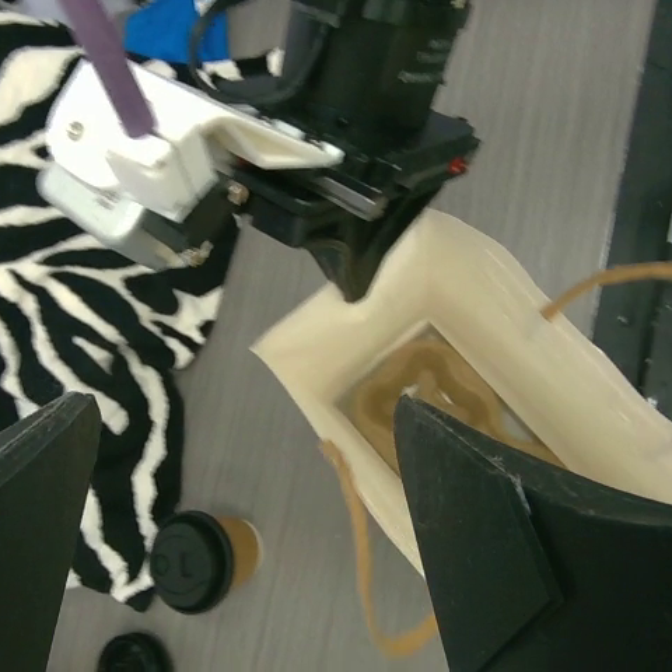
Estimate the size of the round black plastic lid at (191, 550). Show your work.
Actual span ≈ 8.5 cm
Edge pixels: (191, 511), (191, 612)
Apparent span = 612 − 511 = 101 px
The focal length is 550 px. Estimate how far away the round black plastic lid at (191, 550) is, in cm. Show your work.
Depth = focal length × actual span ÷ apparent span = 550 × 8.5 ÷ 101 = 46.3 cm
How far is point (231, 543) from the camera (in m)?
0.489
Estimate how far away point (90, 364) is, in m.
0.549
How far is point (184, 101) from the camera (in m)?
0.135
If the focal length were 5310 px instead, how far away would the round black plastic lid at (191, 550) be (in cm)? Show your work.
Depth = focal length × actual span ÷ apparent span = 5310 × 8.5 ÷ 101 = 446.9 cm
